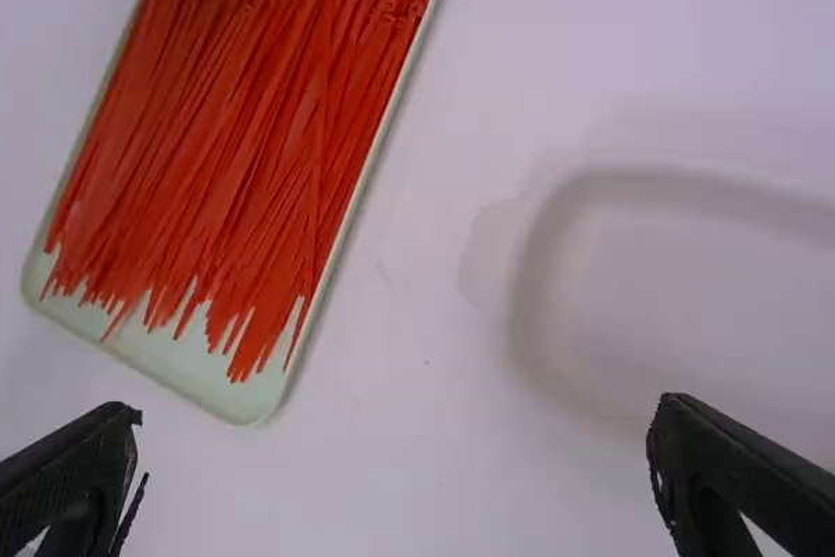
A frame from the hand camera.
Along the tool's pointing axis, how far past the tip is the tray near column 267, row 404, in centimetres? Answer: ~19.9 cm
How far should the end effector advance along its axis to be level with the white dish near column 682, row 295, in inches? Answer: ~6.8 in
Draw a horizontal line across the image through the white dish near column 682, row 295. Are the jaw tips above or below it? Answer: below
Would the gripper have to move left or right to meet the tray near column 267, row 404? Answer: left
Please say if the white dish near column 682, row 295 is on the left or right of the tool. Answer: right
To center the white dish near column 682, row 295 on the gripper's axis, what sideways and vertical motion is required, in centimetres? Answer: 15.3 cm to the right; 8.4 cm down
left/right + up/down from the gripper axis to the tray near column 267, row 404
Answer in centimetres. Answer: 8.3 cm to the left; 18.5 cm down
